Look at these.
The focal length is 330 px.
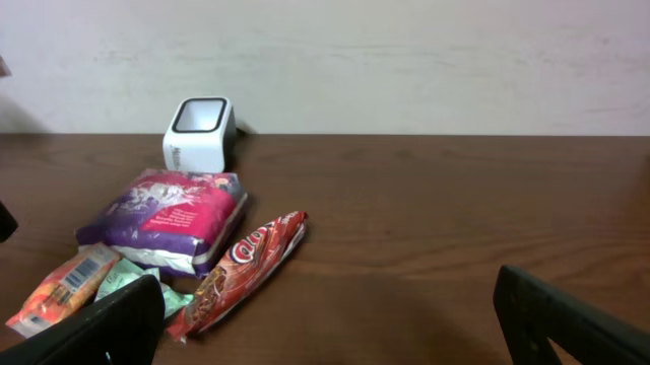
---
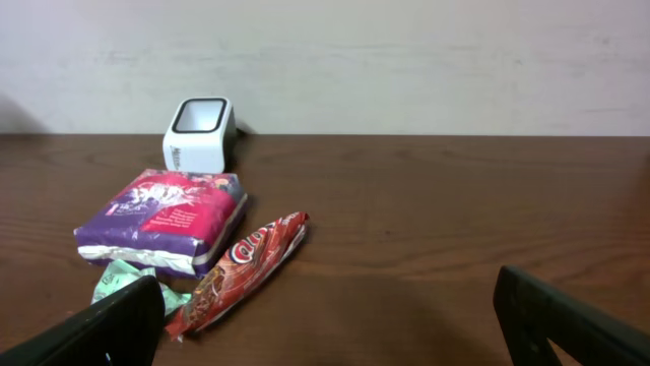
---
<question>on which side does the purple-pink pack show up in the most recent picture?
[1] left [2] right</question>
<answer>1</answer>
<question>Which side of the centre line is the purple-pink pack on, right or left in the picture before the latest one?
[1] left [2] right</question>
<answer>1</answer>
